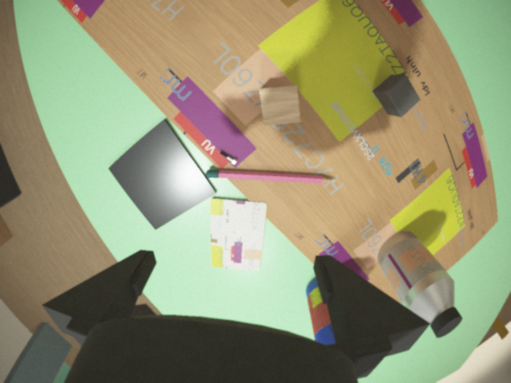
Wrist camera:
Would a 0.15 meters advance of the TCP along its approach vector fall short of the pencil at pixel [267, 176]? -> no
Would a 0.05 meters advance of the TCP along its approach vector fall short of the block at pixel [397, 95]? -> yes
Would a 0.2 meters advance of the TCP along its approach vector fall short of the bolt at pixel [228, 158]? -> no
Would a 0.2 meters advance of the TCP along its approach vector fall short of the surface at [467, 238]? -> no
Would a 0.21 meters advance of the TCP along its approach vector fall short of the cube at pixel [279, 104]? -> no
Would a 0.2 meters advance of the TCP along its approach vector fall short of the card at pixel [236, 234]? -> no
